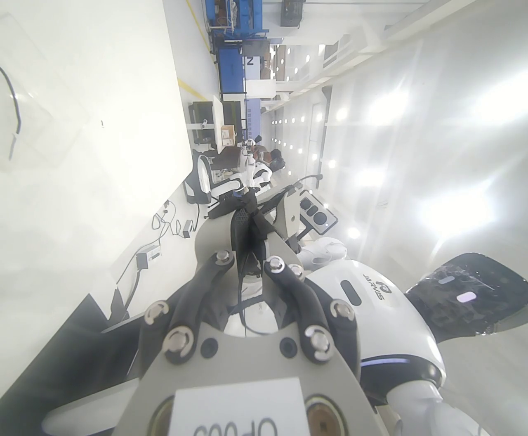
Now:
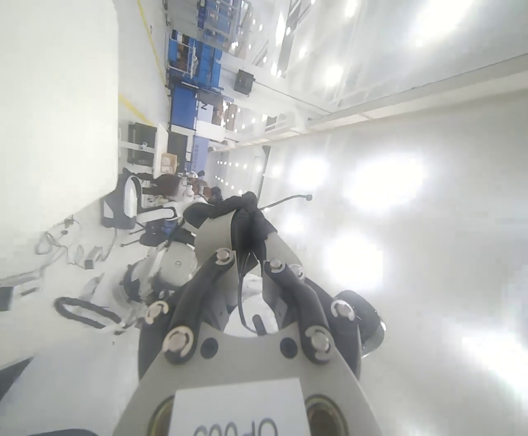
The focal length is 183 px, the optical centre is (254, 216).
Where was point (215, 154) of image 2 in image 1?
[268, 114]
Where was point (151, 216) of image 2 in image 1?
[221, 190]
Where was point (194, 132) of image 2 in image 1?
[244, 95]
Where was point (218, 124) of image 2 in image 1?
[268, 77]
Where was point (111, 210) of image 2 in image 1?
[191, 189]
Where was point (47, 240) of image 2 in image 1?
[157, 219]
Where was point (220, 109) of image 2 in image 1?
[267, 58]
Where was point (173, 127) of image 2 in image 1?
[224, 96]
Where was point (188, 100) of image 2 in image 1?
[234, 60]
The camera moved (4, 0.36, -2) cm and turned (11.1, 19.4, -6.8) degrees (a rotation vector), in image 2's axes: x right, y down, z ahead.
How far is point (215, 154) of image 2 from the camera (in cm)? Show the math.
Same point in image 1: (268, 114)
Lens distortion: small
With the camera's turn undone = (268, 114) rotated by (-11.1, -19.4, 6.8) degrees = (216, 154)
Parallax in x = 216 − 215 = 1 px, too small to triangulate
Depth by eye ≈ 693.5 cm
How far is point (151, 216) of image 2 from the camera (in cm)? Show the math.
Same point in image 1: (221, 190)
Lens distortion: small
With the camera's turn undone = (221, 190) rotated by (-11.1, -19.4, 6.8) degrees = (152, 217)
Parallax in x = 152 − 151 = 1 px, too small to triangulate
Depth by eye ≈ 261.1 cm
